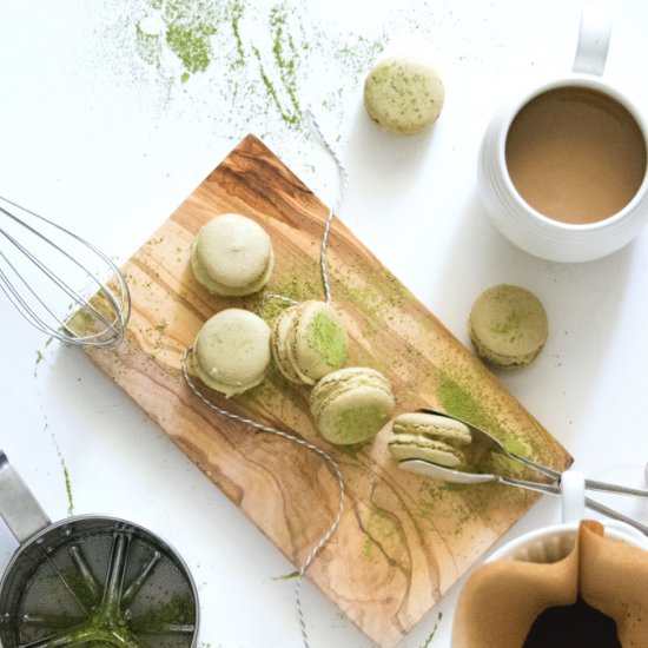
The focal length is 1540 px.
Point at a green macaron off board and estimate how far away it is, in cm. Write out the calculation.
Location: (508, 326)
Opposite edges: (504, 284), (510, 368)
Span in pixels = √((510 − 504)² + (368 − 284)²) = 84 px
Real span ≈ 4.6 cm
Distance from the camera = focal length × real span / span in pixels = 1540 × 4.6 / 84 = 84.3 cm
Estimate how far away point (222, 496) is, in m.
0.85
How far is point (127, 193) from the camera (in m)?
0.87
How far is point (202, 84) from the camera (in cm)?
87.4
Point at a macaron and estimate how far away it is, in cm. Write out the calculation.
Location: (232, 351)
Opposite edges: (216, 390), (248, 311)
Span in pixels = √((248 − 216)² + (390 − 311)²) = 85 px
Real span ≈ 4.5 cm
Distance from the camera = focal length × real span / span in pixels = 1540 × 4.5 / 85 = 81.5 cm
